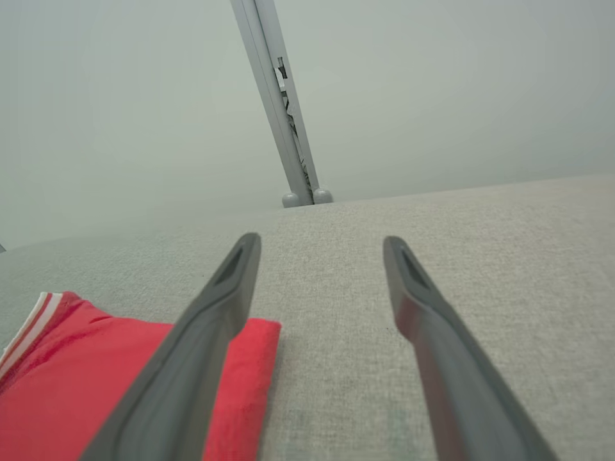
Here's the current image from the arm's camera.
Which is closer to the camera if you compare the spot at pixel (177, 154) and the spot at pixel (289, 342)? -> the spot at pixel (289, 342)
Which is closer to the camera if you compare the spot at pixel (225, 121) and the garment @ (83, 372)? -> the garment @ (83, 372)
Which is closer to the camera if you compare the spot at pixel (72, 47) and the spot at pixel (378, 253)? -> the spot at pixel (378, 253)
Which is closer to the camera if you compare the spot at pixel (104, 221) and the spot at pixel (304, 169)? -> the spot at pixel (304, 169)
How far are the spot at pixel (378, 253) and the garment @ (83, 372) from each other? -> approximately 22.7 centimetres
